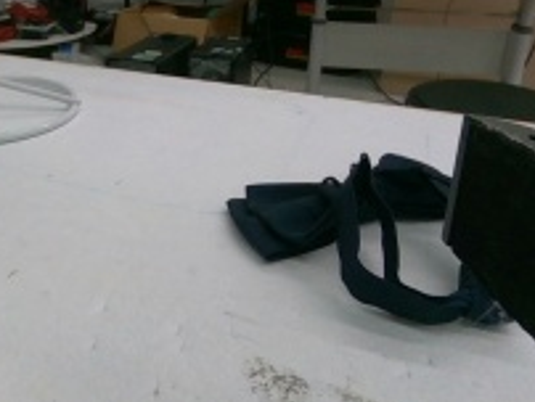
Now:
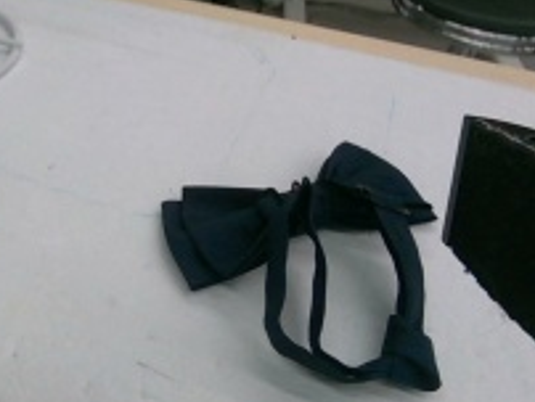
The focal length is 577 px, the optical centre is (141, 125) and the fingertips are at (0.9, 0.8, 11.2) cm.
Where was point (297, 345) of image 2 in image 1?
[377, 276]
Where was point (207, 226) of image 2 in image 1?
[275, 208]
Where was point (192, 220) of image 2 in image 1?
[259, 207]
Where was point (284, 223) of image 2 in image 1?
[349, 192]
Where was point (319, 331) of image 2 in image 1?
[395, 269]
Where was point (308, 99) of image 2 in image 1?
[348, 134]
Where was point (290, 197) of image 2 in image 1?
[349, 177]
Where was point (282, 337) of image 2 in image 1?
[360, 270]
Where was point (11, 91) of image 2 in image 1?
[75, 133]
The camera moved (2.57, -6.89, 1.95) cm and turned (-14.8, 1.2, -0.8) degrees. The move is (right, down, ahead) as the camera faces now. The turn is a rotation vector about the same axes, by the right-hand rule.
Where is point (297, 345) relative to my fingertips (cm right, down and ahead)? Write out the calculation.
Match in image 1: (377, 276)
Lens distortion: small
Without the rotation = (377, 276) rotated by (14.8, -1.2, 0.8) degrees = (354, 126)
Shift in y = 126 - 345 = -219 px
Pixels from centre = 126 - 125 = 1 px
Depth = (focal length * move down - pixels from centre * move ahead) / shift = (577 * (-6.89) - 1 * 1.95) / (-219) = (-3975.53 - 1.95) / (-219) = -3977.48 / (-219) = 18.2 cm
Right of the camera = (x - centre x) * depth / focal length = (297 - 141) * 18.2 / 577 = 4.9 cm
Down from the camera = (y - centre y) * depth / focal length = (345 - 125) * 18.2 / 577 = 6.9 cm
Offset = (right, down, depth) - fingertips = (4.9, 6.9, 18.2) - (0.9, 0.8, 11.2) = (4.0, 6.1, 7.0) cm
Between the fingers? no
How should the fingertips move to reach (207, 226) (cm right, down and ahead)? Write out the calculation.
Match in image 1: (275, 208)
Lens distortion: small
Without the rotation = (275, 208) rotated by (14.8, -1.2, 0.8) degrees = (262, 60)
Shift in y = 60 - 226 = -166 px
Pixels from centre = 60 - 125 = -65 px
Depth = (focal length * move down - pixels from centre * move ahead) / shift = (577 * (-6.89) - (-65) * 1.95) / (-166) = (-3975.53 - (-126.75)) / (-166) = -3848.78 / (-166) = 23.2 cm
Right of the camera = (x - centre x) * depth / focal length = (207 - 141) * 23.2 / 577 = 2.7 cm
Down from the camera = (y - centre y) * depth / focal length = (226 - 125) * 23.2 / 577 = 4.1 cm
Offset = (right, down, depth) - fingertips = (2.7, 4.1, 23.2) - (0.9, 0.8, 11.2) = (1.8, 3.3, 12.0) cm
Between the fingers? no
